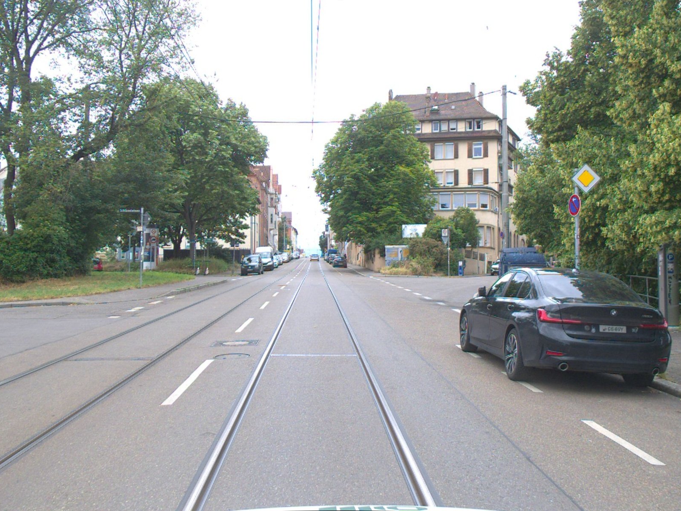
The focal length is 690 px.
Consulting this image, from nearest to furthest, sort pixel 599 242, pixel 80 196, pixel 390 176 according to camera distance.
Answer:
pixel 599 242
pixel 80 196
pixel 390 176

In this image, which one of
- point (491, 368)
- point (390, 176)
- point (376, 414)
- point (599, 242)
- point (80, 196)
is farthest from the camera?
point (390, 176)

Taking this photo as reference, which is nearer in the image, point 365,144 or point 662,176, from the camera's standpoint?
point 662,176

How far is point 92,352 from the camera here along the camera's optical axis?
36.7ft

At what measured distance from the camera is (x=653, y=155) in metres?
13.1

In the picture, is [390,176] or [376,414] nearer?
[376,414]

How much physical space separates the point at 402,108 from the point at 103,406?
69.1 meters

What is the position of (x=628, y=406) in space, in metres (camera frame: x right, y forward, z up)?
(3.13, 7.50, -1.57)

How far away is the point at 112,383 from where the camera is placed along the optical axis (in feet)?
27.7

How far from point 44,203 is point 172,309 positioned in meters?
13.0

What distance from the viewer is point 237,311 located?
62.0 feet

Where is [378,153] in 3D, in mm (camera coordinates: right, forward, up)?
(3985, 72262, 10216)

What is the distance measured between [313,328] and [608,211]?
8449 mm

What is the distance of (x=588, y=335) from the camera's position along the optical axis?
8.11m

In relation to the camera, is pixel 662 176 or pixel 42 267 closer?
pixel 662 176

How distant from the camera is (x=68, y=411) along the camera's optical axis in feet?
22.8

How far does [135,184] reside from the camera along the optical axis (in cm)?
3265

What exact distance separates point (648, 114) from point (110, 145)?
26.0 meters

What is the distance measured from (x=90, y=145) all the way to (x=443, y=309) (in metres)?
18.9

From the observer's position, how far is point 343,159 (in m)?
71.2

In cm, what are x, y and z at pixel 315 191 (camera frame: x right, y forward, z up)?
(-280, 7658, 676)

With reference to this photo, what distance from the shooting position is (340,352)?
1079cm

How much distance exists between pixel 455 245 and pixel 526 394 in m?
59.6
